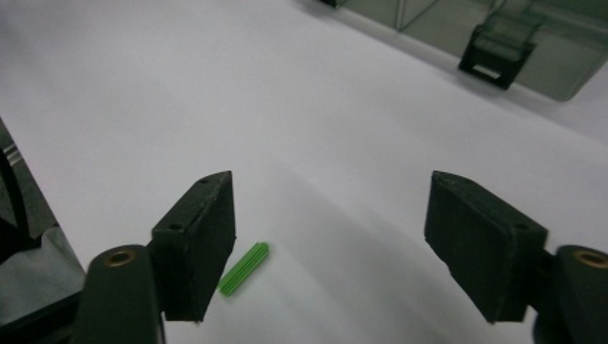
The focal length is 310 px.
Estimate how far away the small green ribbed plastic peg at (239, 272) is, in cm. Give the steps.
True span ≈ 2.5 cm
Edges: (220, 292), (267, 243)
Span in the image = sqrt((267 - 220)^2 + (292 - 243)^2) = 68 px
Distance from the camera = focal length * true span / span in the image = 310 * 2.5 / 68 = 11.4 cm
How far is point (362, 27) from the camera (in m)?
0.197
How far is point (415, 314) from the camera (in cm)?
11.1
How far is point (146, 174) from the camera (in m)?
0.157
